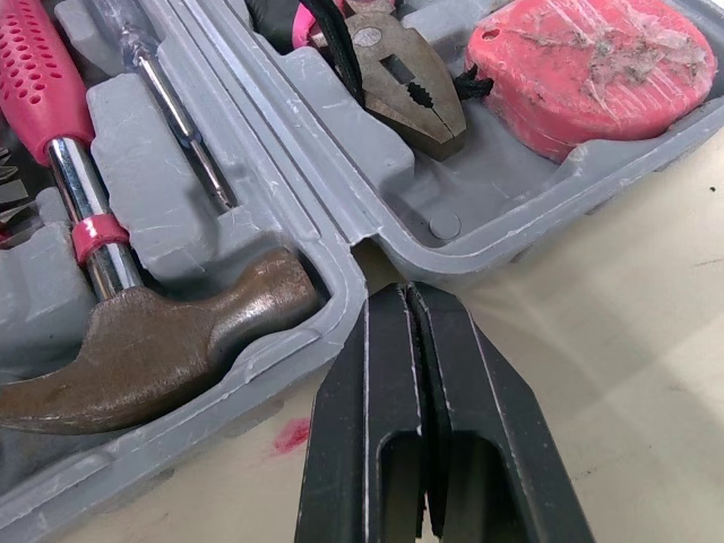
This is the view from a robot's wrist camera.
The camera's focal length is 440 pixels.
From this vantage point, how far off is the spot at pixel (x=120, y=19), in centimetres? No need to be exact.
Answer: 14cm
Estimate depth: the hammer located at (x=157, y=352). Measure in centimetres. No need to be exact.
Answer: 9cm
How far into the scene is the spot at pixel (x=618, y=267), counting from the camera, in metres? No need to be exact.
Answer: 0.11m
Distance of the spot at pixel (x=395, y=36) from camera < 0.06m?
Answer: no
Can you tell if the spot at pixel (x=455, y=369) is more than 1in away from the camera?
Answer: yes
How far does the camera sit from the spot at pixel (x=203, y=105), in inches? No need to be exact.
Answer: 5in
